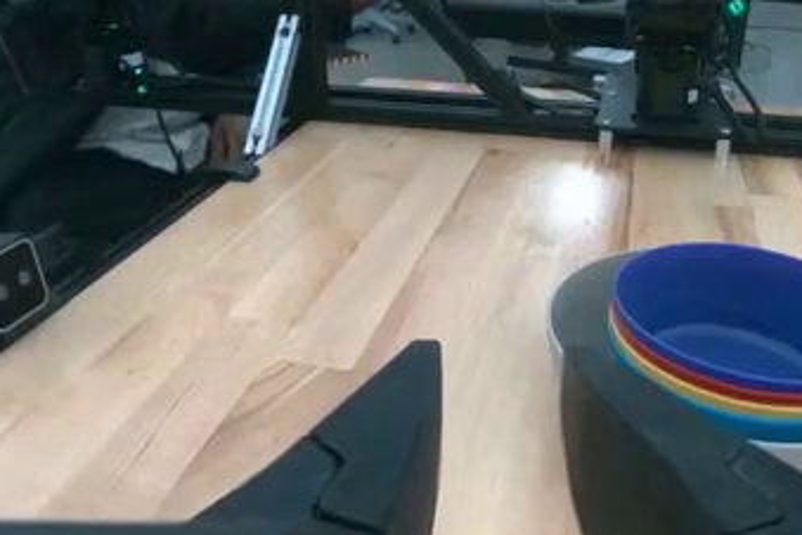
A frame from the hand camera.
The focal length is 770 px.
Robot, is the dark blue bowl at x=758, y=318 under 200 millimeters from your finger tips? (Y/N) N
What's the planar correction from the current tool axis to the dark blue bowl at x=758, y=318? right: 147 millimeters; down: 116 millimeters
